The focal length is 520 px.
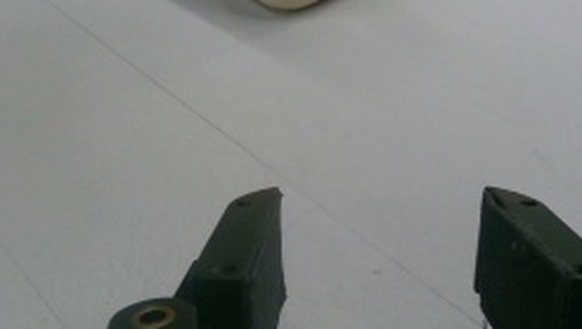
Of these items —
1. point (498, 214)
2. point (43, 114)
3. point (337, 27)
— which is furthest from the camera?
point (337, 27)

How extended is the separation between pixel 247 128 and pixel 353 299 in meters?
0.094

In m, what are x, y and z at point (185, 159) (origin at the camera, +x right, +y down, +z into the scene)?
(-0.042, -0.002, 0.214)

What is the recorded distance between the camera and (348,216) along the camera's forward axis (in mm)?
189

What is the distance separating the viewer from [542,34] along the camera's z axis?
0.903 ft

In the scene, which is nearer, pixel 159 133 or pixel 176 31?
pixel 159 133

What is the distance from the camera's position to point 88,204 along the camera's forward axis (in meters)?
0.199

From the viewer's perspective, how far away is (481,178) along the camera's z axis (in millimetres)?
201

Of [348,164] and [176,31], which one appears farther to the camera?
[176,31]

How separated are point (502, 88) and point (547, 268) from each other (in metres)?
0.187

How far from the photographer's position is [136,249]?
0.183m

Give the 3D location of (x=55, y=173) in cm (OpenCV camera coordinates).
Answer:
(-9.2, 0.4, 21.1)

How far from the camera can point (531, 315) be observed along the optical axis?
7.8cm

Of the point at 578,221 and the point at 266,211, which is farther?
the point at 578,221

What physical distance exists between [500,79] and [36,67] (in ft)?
0.744

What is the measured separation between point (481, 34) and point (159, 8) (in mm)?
179

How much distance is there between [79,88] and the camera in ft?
0.823

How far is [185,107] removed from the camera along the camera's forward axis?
0.781 ft

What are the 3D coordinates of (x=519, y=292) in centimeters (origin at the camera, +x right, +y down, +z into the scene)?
(3.8, 2.1, 8.2)

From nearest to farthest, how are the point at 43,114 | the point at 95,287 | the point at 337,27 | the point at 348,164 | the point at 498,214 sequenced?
1. the point at 498,214
2. the point at 95,287
3. the point at 348,164
4. the point at 43,114
5. the point at 337,27

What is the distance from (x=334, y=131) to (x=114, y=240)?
3.89 inches

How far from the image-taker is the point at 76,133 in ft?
0.746

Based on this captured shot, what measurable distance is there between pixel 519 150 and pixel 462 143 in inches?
0.95
